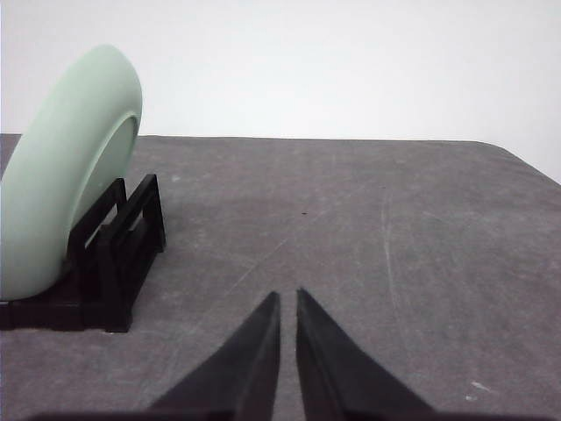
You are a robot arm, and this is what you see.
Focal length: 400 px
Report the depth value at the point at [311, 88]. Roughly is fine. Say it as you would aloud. sixty-nine centimetres
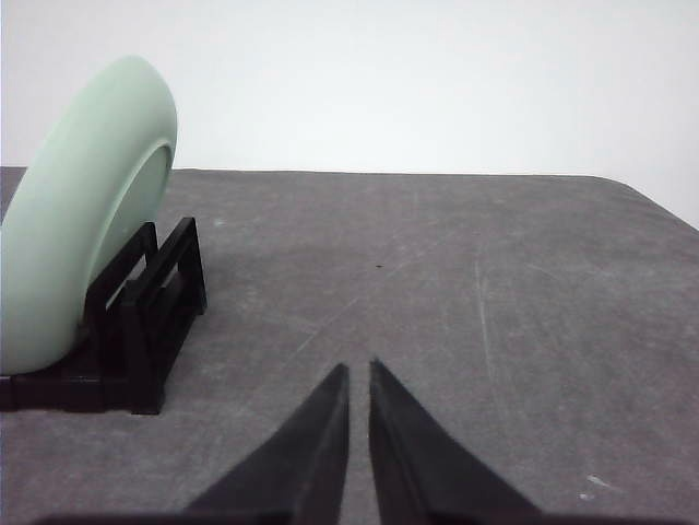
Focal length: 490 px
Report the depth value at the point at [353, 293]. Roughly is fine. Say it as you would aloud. forty-three centimetres
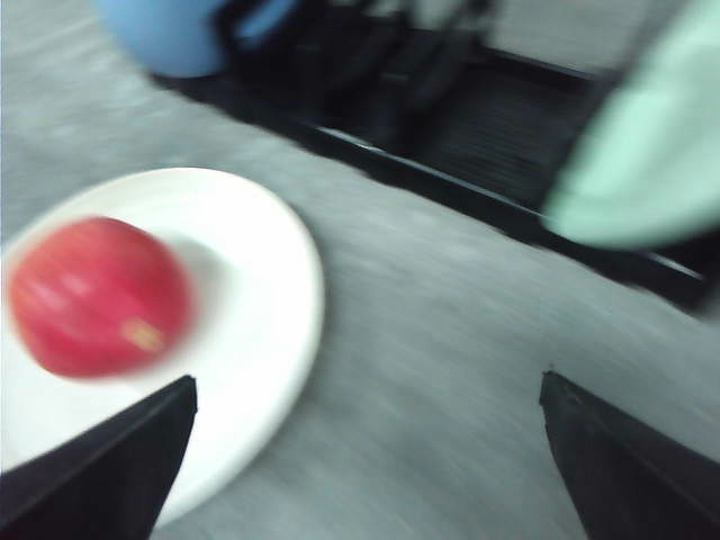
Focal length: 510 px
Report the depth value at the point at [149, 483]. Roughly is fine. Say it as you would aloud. ten centimetres
